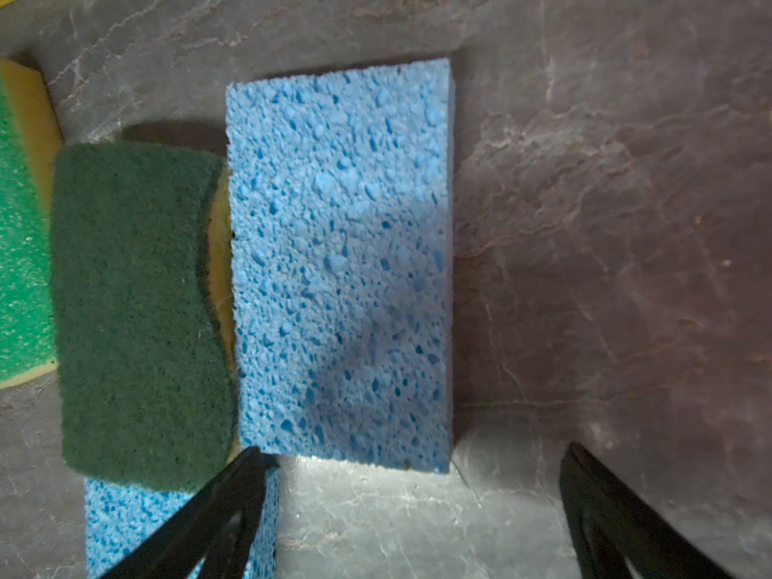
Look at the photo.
- A scanner reads this picture one horizontal line at a time, beginning with the bottom line. Which of the green sponge at x=148, y=394 or the blue sponge at x=338, y=153 does it reach first?
= the green sponge
- In top-left-origin pixel coordinates, would checking whether the y of the blue sponge at x=338, y=153 is below the y of the green sponge at x=148, y=394 numerically return true?
= yes
- In Hebrew reading order, which of the green sponge at x=148, y=394 or the blue sponge at x=338, y=153 would be read first?
= the blue sponge
- If a card slides sideways across the lens and the green sponge at x=148, y=394 is still visible after the blue sponge at x=338, y=153 is hidden, which side did the card come from, right or left?
= right
